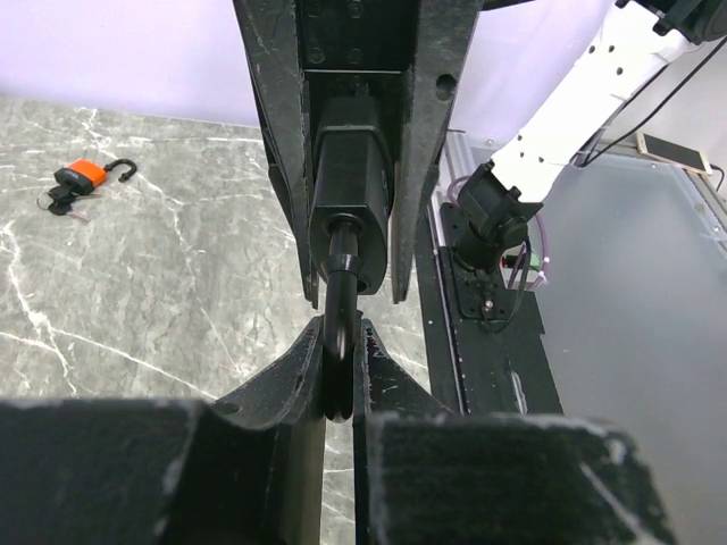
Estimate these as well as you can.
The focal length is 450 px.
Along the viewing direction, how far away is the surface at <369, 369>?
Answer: Maybe 10 centimeters.
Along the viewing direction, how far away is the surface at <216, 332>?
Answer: Maybe 50 centimeters.
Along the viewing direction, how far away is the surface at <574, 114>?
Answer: Maybe 43 centimeters.
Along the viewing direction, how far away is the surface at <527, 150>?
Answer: Maybe 47 centimeters.
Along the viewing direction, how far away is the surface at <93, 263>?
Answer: Maybe 52 centimeters.
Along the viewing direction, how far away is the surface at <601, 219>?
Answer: Maybe 72 centimeters.
